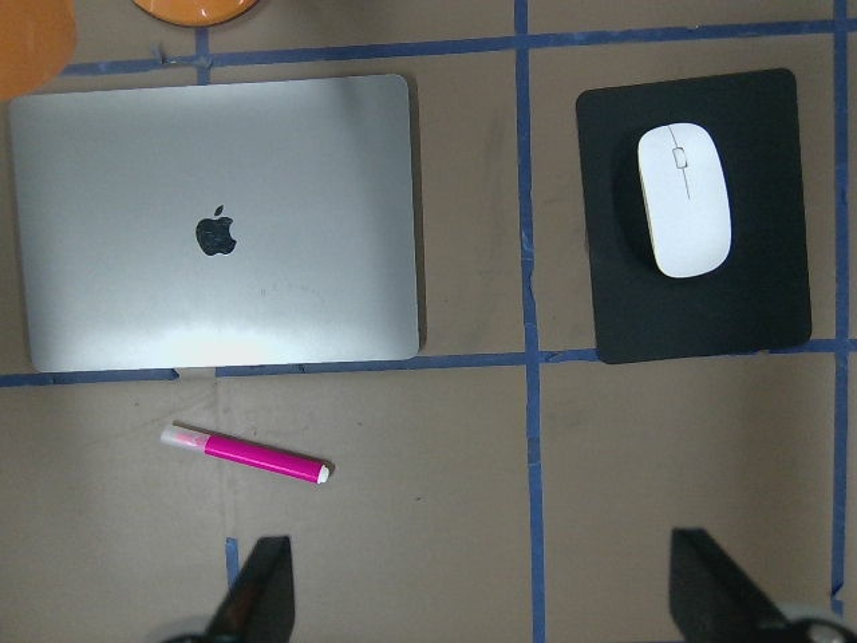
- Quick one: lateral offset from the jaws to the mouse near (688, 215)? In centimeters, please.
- Just about 17.3 centimeters right.
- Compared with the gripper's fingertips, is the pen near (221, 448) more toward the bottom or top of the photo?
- The pen near (221, 448) is nearer the top of the photo than the gripper's fingertips.
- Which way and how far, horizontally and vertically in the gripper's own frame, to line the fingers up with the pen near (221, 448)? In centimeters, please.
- Shift 17.8 centimeters left and 7.8 centimeters down.
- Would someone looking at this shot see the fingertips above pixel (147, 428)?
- No.
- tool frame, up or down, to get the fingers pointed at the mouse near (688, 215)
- Move up.
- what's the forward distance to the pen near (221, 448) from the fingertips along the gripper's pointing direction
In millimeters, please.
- 324 millimeters ahead.
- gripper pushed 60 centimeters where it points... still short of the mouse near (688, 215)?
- No
